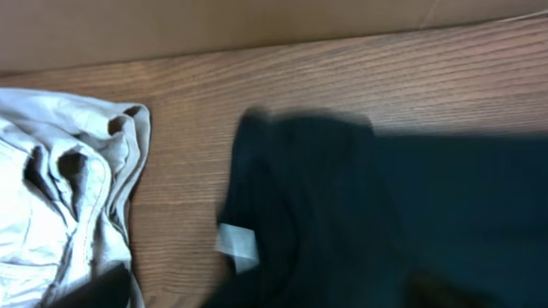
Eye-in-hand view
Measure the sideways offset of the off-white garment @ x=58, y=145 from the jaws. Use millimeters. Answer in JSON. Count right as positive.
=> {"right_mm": -187}
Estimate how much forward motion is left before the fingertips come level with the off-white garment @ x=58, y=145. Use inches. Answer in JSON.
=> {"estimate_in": 7.1}
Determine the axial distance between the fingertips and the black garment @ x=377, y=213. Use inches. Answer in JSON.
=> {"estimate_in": 6.5}
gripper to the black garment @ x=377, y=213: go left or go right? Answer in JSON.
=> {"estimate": "right"}
